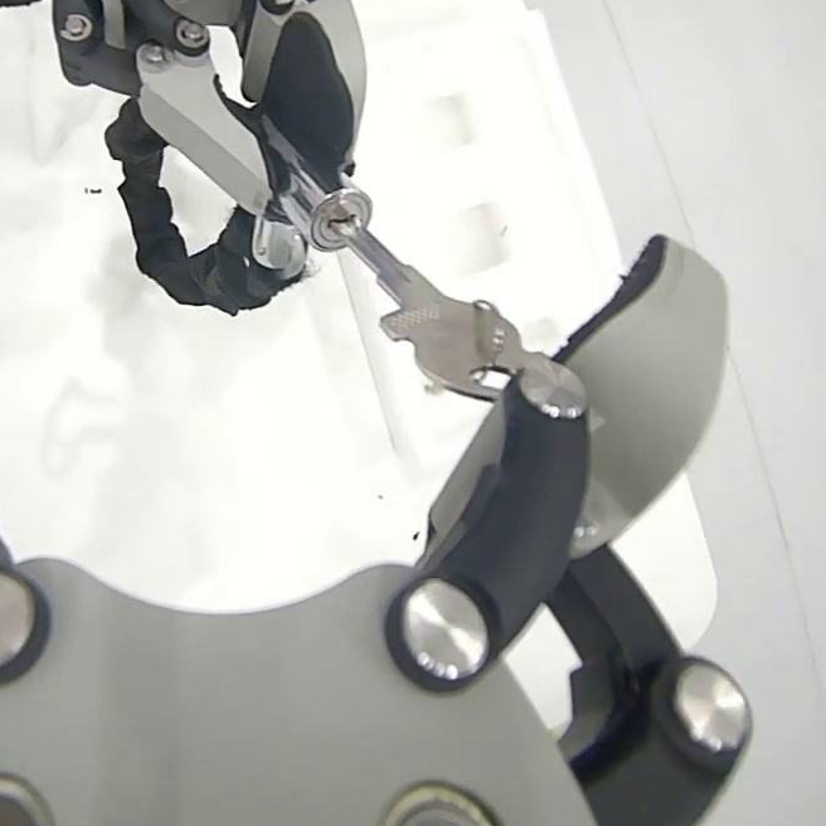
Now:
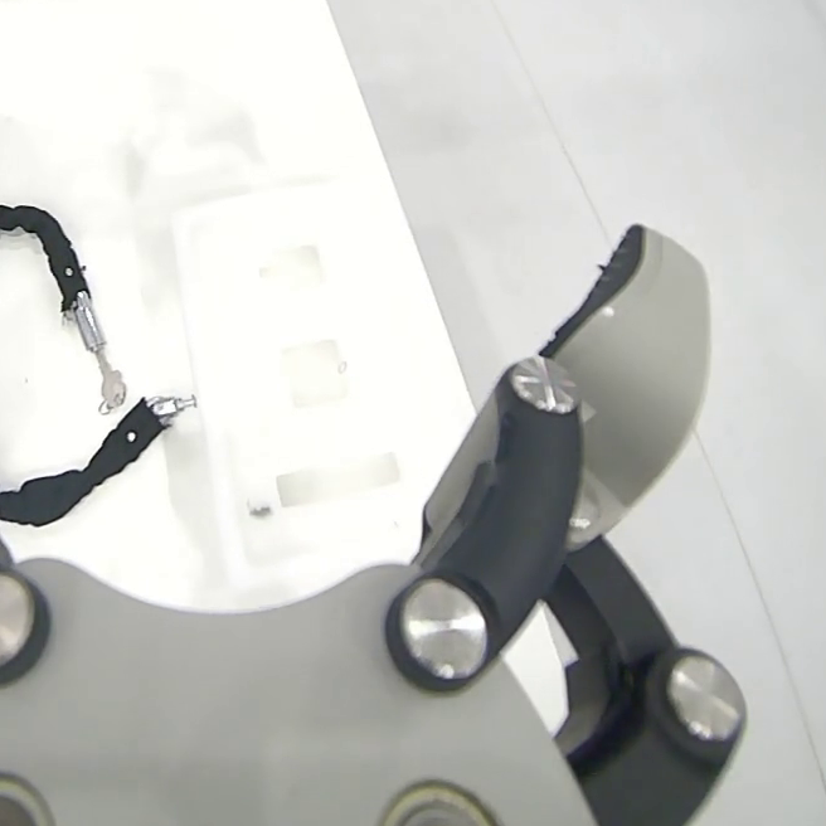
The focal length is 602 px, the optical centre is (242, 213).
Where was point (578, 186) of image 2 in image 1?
[599, 0]
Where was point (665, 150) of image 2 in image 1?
out of view
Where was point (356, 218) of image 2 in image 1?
[503, 63]
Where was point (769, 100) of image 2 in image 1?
out of view
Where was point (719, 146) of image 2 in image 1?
out of view
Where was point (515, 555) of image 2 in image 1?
on the gripper
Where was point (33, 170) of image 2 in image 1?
hidden
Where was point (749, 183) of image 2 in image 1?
out of view
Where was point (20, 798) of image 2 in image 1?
on the gripper
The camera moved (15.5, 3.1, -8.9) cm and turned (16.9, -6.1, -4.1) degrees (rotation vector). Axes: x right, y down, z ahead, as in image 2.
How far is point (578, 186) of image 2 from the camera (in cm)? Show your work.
In image 1: (599, 0)
Lens distortion: too large to triangulate
Depth by eye ≈ 127.0 cm
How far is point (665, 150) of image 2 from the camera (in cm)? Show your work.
In image 1: out of view, so can't triangulate
Depth by eye ≈ 131.7 cm
